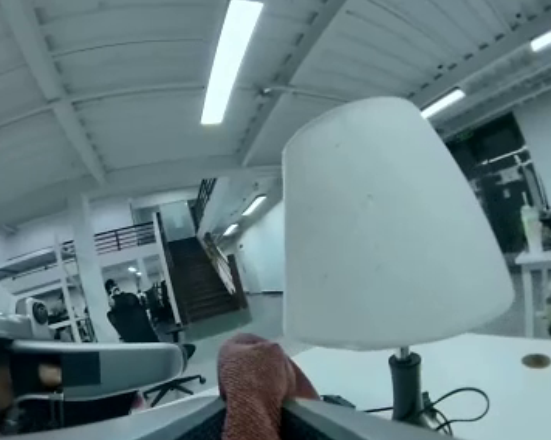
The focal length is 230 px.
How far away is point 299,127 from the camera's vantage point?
3399mm

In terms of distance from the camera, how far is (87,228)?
2.546 meters

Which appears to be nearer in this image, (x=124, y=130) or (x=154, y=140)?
(x=124, y=130)

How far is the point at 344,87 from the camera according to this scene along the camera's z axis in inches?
109.25

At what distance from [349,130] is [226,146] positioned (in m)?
3.464

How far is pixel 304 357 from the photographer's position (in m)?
0.578

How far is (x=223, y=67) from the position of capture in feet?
5.261

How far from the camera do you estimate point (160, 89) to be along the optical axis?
2054 mm

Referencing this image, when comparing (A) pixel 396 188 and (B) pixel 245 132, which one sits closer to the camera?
(A) pixel 396 188

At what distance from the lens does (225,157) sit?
363.1 centimetres

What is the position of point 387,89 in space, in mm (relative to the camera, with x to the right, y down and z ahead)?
(1437, -1743, 2892)

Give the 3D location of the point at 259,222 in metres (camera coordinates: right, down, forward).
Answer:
(-0.345, 0.042, 5.065)

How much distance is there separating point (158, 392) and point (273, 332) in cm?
170.3

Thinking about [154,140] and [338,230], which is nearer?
[338,230]

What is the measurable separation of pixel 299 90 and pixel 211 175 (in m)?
1.768

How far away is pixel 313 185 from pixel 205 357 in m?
3.173

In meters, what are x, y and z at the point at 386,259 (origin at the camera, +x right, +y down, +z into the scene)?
(0.072, 0.023, 0.145)

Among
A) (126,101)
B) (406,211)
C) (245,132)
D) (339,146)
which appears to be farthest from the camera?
(245,132)

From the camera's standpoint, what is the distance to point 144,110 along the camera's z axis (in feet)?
7.316

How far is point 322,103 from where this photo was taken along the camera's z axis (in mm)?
2980

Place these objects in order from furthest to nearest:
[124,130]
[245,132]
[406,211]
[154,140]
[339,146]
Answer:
[245,132] → [154,140] → [124,130] → [339,146] → [406,211]

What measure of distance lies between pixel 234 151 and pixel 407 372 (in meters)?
3.697

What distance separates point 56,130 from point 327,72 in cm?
284.5
